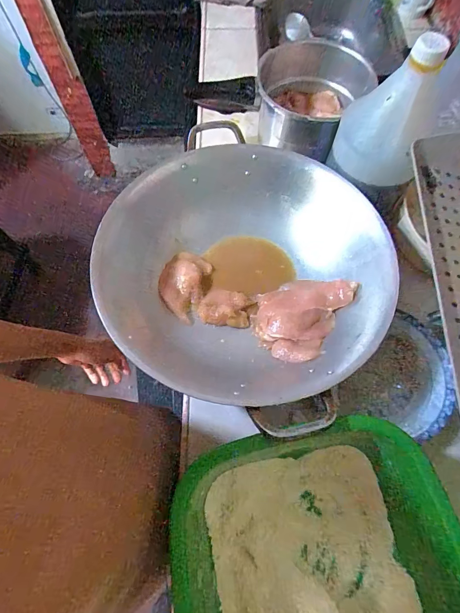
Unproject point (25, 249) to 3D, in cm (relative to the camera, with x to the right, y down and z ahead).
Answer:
(-82.3, -23.0, 137.2)

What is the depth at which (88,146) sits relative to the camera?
168.4 centimetres

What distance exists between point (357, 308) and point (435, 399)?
0.176 meters

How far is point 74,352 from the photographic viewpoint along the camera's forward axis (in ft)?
2.030

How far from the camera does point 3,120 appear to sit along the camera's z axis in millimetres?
1698

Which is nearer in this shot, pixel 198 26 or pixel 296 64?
pixel 296 64

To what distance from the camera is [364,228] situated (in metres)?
0.531

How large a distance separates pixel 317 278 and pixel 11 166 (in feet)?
6.428

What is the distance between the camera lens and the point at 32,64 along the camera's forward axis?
143.0 centimetres

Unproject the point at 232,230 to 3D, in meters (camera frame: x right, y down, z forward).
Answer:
(0.004, -0.140, 0.629)

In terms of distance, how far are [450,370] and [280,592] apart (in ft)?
1.281

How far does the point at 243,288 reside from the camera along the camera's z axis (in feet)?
2.013

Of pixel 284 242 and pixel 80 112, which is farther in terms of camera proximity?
pixel 80 112

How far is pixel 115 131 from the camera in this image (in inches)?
60.78

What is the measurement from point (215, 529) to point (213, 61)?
1.056 m

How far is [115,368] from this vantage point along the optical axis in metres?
0.712

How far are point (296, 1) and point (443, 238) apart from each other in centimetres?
87.9

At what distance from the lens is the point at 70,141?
1711 mm

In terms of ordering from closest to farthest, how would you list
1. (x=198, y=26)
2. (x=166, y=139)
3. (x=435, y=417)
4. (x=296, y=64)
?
(x=435, y=417) → (x=296, y=64) → (x=198, y=26) → (x=166, y=139)

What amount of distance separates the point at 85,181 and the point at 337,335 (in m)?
1.765

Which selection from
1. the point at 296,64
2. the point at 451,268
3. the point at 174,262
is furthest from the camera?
the point at 296,64

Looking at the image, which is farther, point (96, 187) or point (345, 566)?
point (96, 187)

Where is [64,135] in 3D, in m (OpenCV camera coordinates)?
(-0.822, -0.850, 1.689)
